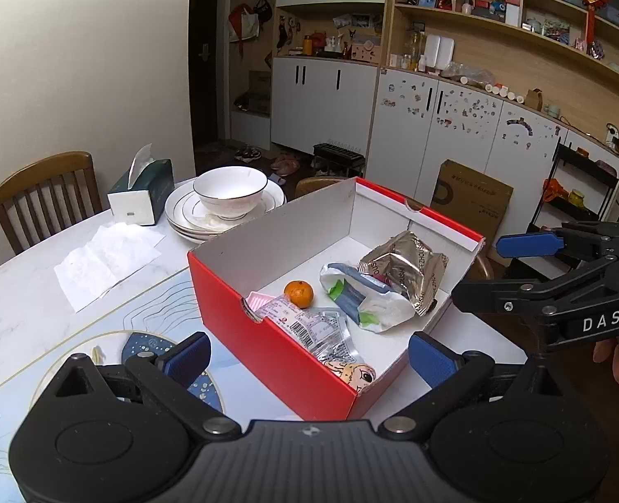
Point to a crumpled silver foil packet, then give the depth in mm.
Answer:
[408, 271], 334 mm

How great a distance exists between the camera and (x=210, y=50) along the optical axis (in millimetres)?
2505

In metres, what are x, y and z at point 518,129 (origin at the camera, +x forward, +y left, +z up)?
(1.338, -1.167, 0.696)

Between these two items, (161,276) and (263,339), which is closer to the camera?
(263,339)

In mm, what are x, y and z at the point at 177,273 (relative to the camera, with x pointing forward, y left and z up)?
(420, 192, -31)

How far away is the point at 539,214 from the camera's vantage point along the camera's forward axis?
4.710ft

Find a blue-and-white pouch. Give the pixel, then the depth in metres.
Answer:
(363, 304), 0.338 metres

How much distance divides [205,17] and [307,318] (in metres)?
3.227

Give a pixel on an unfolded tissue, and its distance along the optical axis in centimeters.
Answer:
(108,258), 42.8 centimeters

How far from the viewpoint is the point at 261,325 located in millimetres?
233

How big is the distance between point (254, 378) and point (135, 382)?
0.246 m

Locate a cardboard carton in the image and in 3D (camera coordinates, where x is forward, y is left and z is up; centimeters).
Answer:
(474,197), at (157.6, -94.6, 31.8)

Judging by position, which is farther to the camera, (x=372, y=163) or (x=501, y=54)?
(x=372, y=163)

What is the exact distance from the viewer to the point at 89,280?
1.270 ft

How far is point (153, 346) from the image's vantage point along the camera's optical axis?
0.318m

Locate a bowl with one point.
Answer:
[230,191]

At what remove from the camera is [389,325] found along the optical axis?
345mm

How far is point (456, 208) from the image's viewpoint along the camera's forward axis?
1.662 meters

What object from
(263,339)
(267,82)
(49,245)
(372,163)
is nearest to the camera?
(263,339)

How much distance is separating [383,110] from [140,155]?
176.1cm

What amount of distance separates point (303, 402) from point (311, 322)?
8.5cm

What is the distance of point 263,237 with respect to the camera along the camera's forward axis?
0.365 meters

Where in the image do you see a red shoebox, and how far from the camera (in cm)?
(272, 349), 23.9 cm
